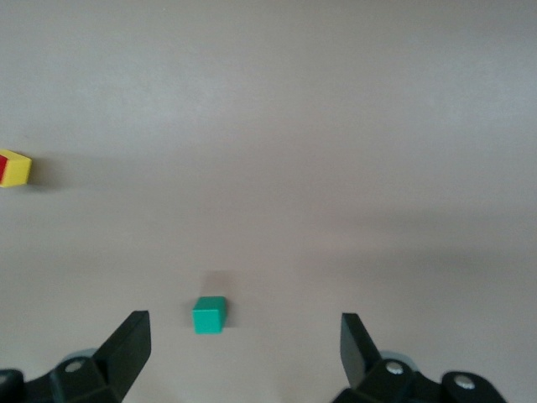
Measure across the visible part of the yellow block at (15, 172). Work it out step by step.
Actual size ≈ 5.9 cm
Endpoints: (15, 153), (15, 185)
Size in the image = 185 − 153 = 32 px
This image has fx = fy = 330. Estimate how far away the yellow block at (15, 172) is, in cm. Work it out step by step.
Depth = focal length × actual size ÷ size in the image = 330 × 5.9 ÷ 32 = 60.8 cm
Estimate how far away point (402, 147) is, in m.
0.551
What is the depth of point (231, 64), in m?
0.538
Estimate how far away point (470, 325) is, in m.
0.610
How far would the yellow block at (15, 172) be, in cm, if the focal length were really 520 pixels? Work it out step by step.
Depth = focal length × actual size ÷ size in the image = 520 × 5.9 ÷ 32 = 95.9 cm
